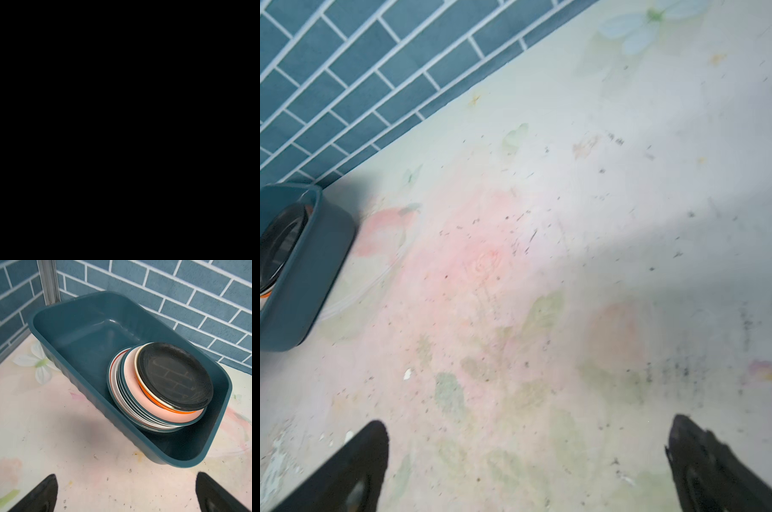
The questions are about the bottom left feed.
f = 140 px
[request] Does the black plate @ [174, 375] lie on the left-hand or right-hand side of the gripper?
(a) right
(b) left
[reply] (a)
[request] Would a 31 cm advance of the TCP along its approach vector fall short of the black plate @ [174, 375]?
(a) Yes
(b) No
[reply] (b)
